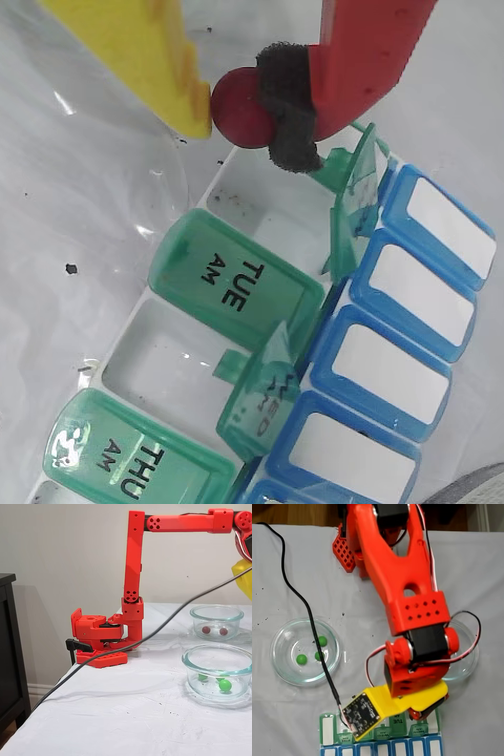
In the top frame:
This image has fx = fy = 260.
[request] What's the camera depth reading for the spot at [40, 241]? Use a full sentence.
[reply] The depth of the spot at [40, 241] is 160 millimetres.
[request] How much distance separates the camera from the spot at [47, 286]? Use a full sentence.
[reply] From the viewpoint of this photo, the spot at [47, 286] is 158 millimetres away.
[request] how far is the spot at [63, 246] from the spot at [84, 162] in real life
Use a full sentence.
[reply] Going straight from the spot at [84, 162] to the spot at [63, 246] covers 57 millimetres.
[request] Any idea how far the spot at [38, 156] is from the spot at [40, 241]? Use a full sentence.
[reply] A straight line from the spot at [38, 156] to the spot at [40, 241] would be 56 millimetres long.
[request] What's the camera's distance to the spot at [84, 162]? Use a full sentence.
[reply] In this image, the depth of the spot at [84, 162] is roughly 167 millimetres.
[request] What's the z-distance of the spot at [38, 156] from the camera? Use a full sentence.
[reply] The z-distance from the camera to the spot at [38, 156] is 164 millimetres.
